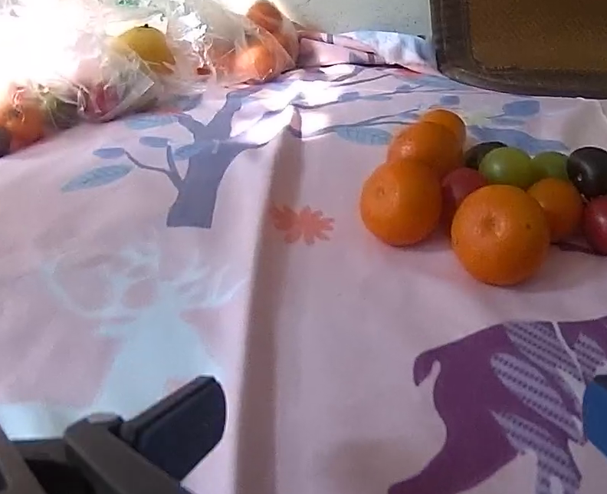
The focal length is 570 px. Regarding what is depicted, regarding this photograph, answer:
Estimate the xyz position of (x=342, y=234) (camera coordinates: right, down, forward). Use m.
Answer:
(0.018, -0.006, 0.269)

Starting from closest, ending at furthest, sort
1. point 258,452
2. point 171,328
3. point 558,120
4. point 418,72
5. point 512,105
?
point 258,452, point 171,328, point 558,120, point 512,105, point 418,72

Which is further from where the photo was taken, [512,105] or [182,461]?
[512,105]

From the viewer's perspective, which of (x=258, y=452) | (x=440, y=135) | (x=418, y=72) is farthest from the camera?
(x=418, y=72)

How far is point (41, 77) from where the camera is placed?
41.2 centimetres

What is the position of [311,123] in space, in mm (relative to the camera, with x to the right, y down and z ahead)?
(4, -83, 382)

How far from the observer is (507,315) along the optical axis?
0.213m

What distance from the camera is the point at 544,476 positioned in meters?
0.155

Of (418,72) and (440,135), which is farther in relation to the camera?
(418,72)

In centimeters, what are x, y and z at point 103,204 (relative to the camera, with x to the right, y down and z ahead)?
(-11.1, -2.3, 30.3)

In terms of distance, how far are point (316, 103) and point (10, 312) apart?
0.883 feet

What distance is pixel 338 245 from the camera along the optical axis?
0.261 m

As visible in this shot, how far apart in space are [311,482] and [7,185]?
0.279m

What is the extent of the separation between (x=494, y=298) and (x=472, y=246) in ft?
0.076

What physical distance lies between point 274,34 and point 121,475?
0.484 metres

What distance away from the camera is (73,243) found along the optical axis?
0.894 ft

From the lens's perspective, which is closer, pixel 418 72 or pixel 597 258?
pixel 597 258

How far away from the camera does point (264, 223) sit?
265mm

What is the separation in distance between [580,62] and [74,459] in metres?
0.561

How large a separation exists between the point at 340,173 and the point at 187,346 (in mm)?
148

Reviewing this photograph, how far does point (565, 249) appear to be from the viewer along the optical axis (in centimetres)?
24.7

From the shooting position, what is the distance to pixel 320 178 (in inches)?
12.42

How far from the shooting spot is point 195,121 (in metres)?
0.397
